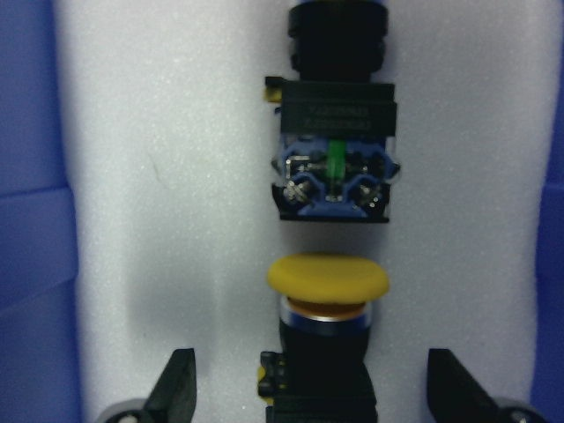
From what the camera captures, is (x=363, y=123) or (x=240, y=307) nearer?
(x=363, y=123)

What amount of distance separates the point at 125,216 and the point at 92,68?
5.9 centimetres

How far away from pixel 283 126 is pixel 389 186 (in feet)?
0.13

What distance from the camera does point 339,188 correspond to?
5.40 inches

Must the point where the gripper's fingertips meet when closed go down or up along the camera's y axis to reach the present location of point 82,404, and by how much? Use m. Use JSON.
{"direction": "down", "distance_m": 0.025}

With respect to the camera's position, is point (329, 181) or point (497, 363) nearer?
point (329, 181)

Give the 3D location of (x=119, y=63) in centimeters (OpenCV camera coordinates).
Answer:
(-6.4, -5.7, 15.7)

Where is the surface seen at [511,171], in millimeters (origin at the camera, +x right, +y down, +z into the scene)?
(90, -16, 163)

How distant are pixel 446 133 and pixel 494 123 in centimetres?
2.0

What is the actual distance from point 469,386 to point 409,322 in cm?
5.2

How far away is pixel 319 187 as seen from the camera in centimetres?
13.7

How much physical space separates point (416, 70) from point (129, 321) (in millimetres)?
154

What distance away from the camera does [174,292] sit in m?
0.17

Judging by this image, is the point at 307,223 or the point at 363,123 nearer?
the point at 363,123

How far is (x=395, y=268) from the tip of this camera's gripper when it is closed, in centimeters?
4.9

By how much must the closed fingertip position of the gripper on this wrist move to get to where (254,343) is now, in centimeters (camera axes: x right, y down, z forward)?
(-2.5, -0.3, 1.2)

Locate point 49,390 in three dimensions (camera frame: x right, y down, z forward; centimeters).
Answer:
(-9.0, 6.9, 15.4)

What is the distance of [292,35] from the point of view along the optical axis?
0.459 feet

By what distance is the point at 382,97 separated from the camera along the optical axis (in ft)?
0.43

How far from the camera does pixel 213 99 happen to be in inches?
6.26

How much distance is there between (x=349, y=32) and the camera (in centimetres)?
13.3

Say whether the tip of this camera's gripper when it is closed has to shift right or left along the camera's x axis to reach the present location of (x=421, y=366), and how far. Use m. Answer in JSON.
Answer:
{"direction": "right", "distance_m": 0.046}

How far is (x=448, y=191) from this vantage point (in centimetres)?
16.3

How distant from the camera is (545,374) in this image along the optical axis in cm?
16.5

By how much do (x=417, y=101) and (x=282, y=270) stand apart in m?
0.08
